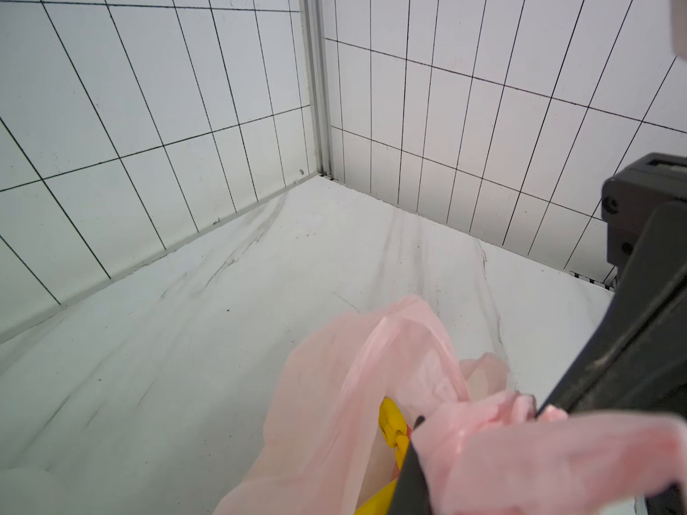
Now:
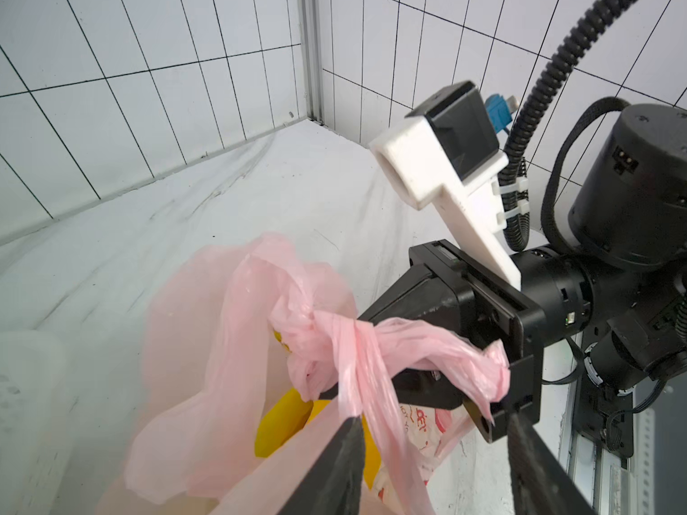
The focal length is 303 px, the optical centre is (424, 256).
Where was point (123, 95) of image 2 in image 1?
[137, 172]
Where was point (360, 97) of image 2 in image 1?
[369, 150]
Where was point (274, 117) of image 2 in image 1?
[285, 177]
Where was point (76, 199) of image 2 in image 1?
[85, 281]
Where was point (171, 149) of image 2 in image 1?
[183, 219]
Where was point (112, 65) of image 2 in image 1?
[126, 144]
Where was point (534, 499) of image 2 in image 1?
on the gripper
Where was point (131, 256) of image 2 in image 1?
[140, 341]
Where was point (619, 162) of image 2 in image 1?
moved
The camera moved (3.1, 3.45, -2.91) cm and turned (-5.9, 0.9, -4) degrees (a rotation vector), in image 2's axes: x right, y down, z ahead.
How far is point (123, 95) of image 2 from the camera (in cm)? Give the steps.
Same point in image 1: (137, 172)
Lens distortion: small, but non-square pixels can throw off triangulation
Estimated depth ≈ 44.4 cm
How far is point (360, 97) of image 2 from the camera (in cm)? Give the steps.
Same point in image 1: (369, 150)
Lens distortion: small, but non-square pixels can throw off triangulation
Estimated depth ≈ 70.6 cm
